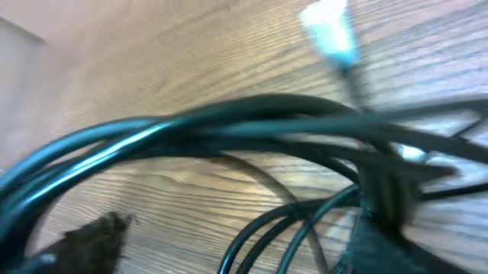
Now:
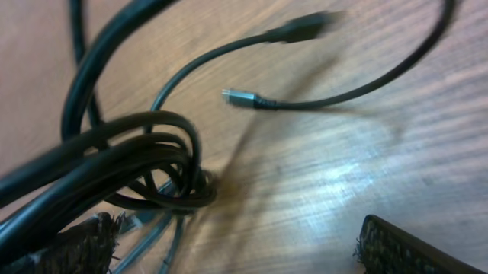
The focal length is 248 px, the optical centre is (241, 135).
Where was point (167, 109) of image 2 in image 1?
hidden
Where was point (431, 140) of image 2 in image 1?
out of view
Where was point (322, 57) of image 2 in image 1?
[419, 104]
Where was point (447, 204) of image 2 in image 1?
out of view
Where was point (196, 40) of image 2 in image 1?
[290, 44]
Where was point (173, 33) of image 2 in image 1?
[270, 30]
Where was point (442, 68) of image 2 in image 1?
out of view
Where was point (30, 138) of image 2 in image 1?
[131, 91]
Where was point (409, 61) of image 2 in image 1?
out of view
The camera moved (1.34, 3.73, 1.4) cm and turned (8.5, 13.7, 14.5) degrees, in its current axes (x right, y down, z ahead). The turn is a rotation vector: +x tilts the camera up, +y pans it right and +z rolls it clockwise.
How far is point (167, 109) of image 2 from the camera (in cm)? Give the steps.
Match in image 1: hidden, so can't triangulate
Estimated depth ≈ 22.5 cm
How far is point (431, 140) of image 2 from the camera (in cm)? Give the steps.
Match in image 1: out of view, so can't triangulate
Estimated depth ≈ 13.5 cm
